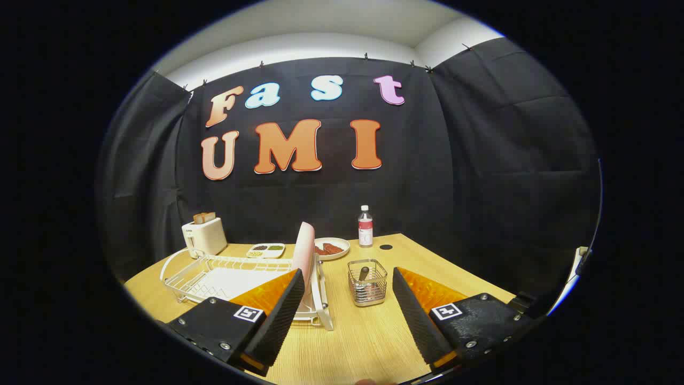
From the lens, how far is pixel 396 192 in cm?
88.9

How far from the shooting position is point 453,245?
89.3 centimetres

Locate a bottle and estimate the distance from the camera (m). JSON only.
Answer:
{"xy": [365, 226], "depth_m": 0.683}

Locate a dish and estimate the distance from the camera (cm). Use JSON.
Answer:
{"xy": [333, 248], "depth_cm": 67.7}

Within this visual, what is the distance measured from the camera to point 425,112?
33.58 inches

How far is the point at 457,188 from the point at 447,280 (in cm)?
70.1

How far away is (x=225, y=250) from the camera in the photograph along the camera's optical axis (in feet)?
2.03

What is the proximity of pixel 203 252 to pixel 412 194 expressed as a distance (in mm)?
1025

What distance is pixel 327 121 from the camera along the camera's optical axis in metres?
0.82

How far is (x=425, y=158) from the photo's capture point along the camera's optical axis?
875 mm

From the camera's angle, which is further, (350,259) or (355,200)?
(355,200)

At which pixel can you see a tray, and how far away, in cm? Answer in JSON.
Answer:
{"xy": [266, 250], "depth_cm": 64.4}

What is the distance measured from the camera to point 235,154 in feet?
2.50

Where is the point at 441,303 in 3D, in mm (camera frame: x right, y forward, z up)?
(57, 75, -72)

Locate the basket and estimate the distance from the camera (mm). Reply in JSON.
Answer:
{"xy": [367, 282], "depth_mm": 300}

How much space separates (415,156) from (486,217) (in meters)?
0.55

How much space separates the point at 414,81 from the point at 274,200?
1225 millimetres

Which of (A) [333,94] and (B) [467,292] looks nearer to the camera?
(B) [467,292]

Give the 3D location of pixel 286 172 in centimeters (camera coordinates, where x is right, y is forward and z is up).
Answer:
(-29.2, 81.1, 14.7)

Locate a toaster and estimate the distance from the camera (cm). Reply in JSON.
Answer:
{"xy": [204, 234], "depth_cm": 48.5}

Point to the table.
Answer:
(368,337)

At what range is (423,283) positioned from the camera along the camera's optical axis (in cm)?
10.6

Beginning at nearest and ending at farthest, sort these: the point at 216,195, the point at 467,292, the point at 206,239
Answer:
the point at 467,292, the point at 206,239, the point at 216,195
